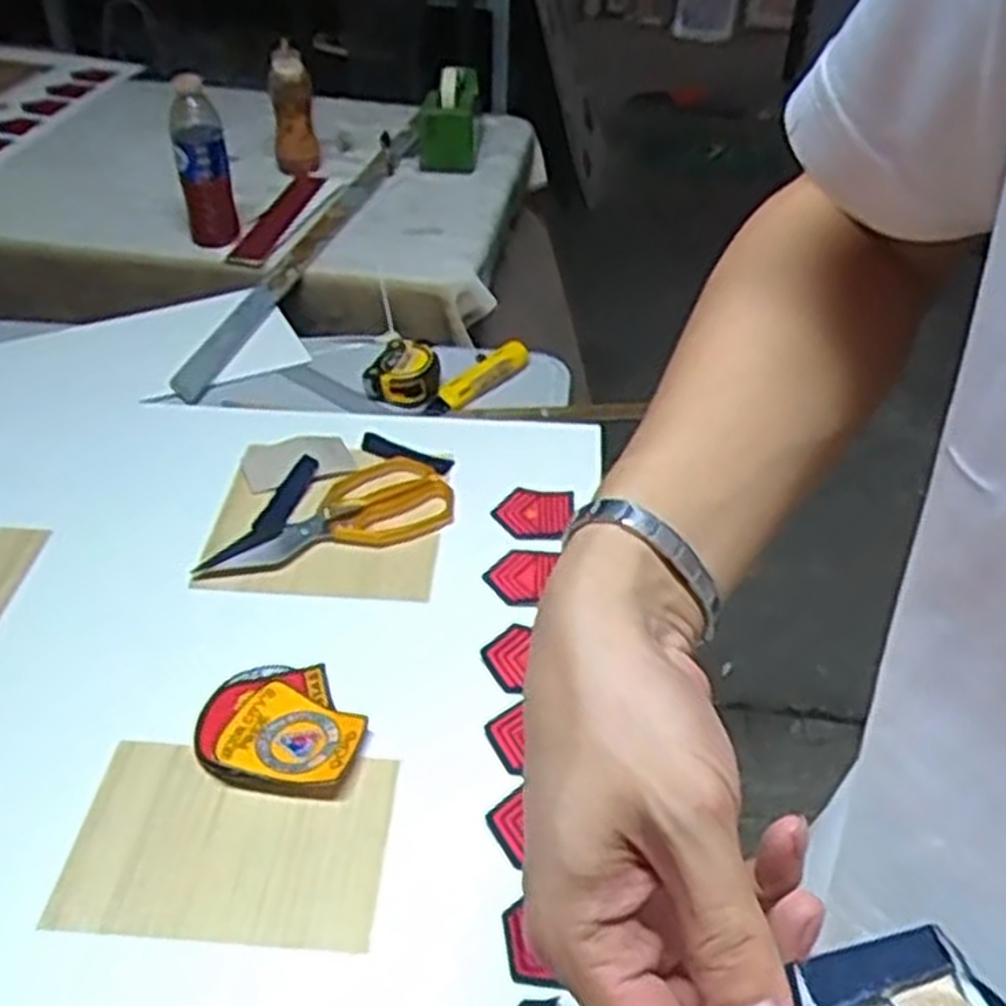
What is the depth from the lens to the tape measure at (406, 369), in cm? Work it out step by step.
Edges: (362, 375), (441, 375)
Actual size across the view ≈ 8.1 cm
Apparent size = 441 − 362 = 79 px
Focal length ≈ 1030 px
Depth = focal length × actual size ÷ apparent size = 1030 × 8.1 ÷ 79 = 105.6 cm
